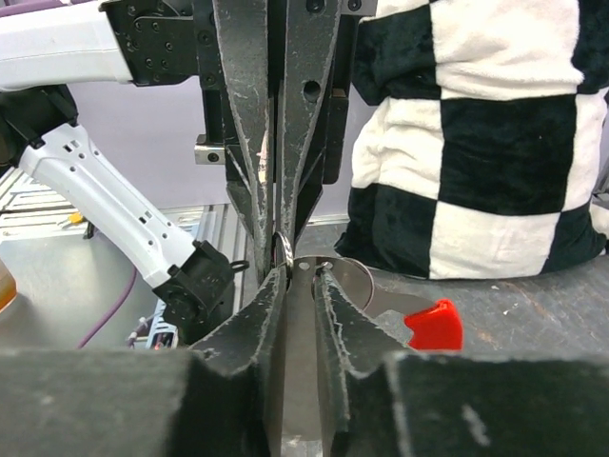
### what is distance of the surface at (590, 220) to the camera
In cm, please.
~59.6 cm.

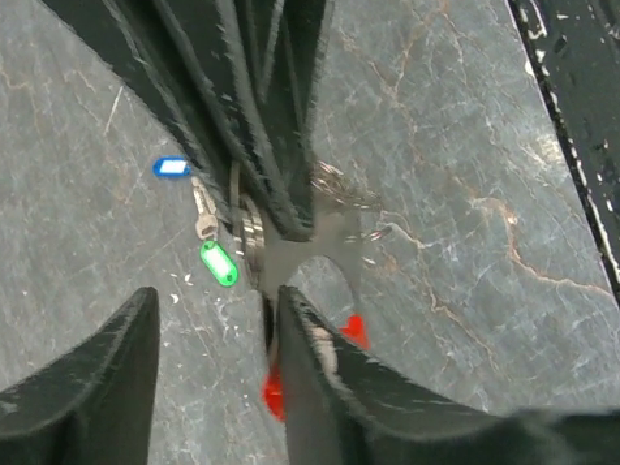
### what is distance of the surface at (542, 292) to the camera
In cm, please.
~41.0 cm.

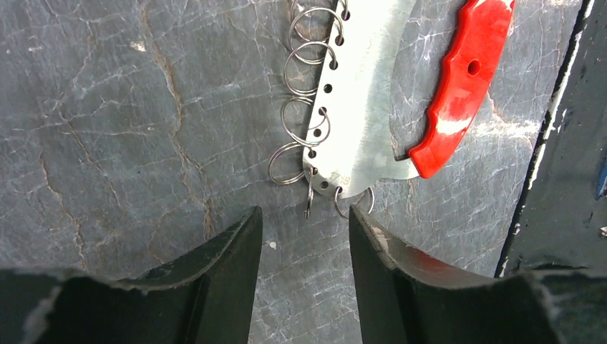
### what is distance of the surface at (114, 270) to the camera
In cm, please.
~14.3 cm.

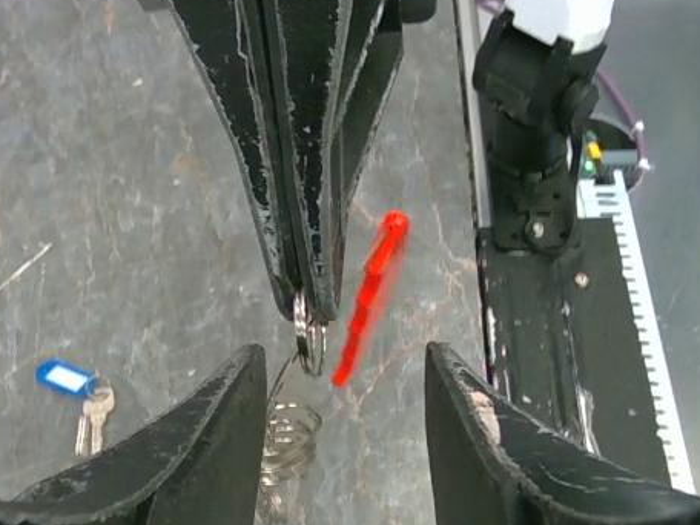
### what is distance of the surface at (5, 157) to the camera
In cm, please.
~63.9 cm.

